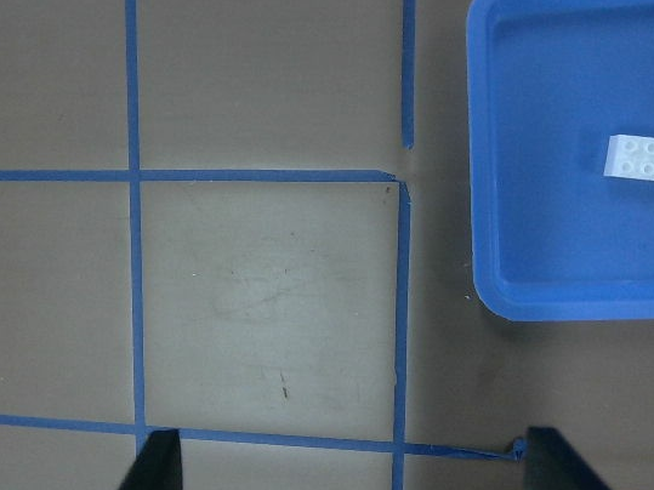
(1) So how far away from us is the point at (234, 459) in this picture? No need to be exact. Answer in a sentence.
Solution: The camera is 52 cm from the point at (234, 459).
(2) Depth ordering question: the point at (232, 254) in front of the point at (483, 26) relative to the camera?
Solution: No.
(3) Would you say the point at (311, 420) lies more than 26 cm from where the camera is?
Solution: Yes.
